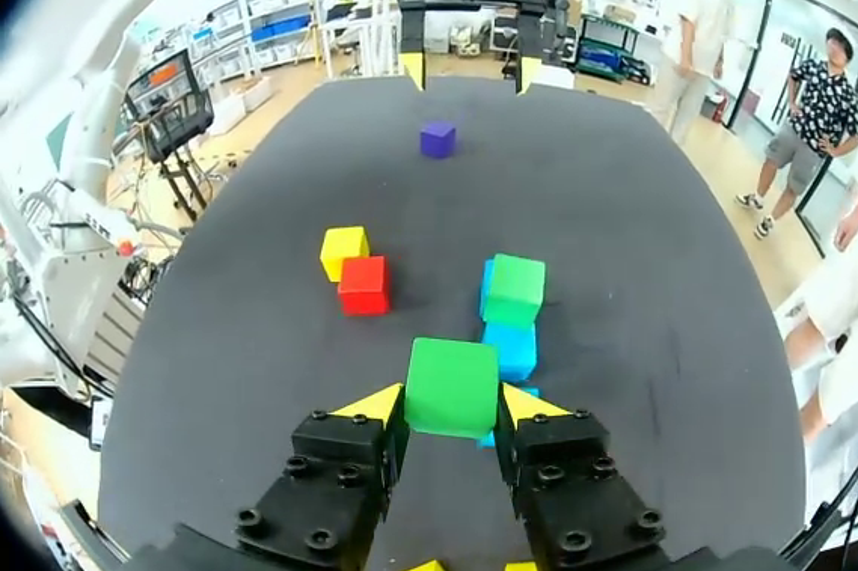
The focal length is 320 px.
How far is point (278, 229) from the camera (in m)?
0.273
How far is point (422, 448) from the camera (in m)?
0.168
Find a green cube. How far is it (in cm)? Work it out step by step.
Position in the image: (451, 381)
Edges: (406, 382), (497, 395)
Size in the image = sqrt((497 - 406)^2 + (395 - 382)^2) = 92 px
Physical size ≈ 2.8 cm
Distance = focal length * physical size / size in the image = 320 * 2.8 / 92 = 9.7 cm
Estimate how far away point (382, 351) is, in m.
0.206
